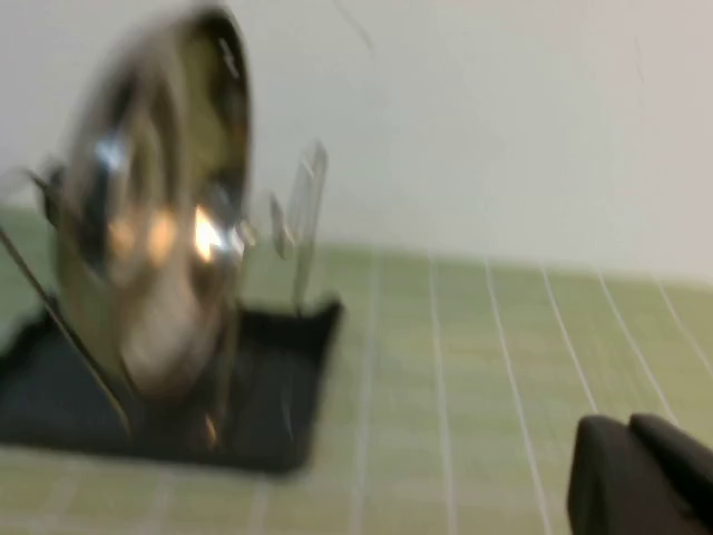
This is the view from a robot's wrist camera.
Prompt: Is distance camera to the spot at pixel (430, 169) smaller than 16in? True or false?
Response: False

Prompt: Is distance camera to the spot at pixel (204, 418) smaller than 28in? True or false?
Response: True

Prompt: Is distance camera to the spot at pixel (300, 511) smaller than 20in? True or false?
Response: True

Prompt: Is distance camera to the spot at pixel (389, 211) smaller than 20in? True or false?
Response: False

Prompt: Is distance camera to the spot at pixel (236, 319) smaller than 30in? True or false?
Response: True

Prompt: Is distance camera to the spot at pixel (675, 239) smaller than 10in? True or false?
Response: False

